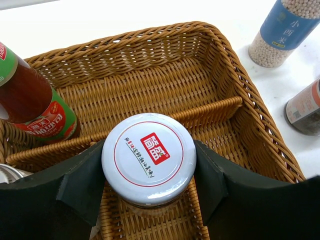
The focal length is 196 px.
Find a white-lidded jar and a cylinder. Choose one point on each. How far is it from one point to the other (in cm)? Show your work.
White-lidded jar: pixel (148, 159), depth ≈ 11.6 cm
Cylinder: pixel (282, 30), depth ≈ 24.7 cm
Offset across the image ≈ 21.7 cm
Depth offset = 24.7 − 11.6 = 13.1 cm
Total distance = √(offset across the image² + depth offset²) = √(21.7² + 13.1²) = 25.3 cm
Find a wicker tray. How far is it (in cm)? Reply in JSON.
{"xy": [150, 65], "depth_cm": 29.0}
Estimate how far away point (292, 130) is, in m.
0.27
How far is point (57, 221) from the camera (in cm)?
7.4
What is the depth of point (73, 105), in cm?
27.3
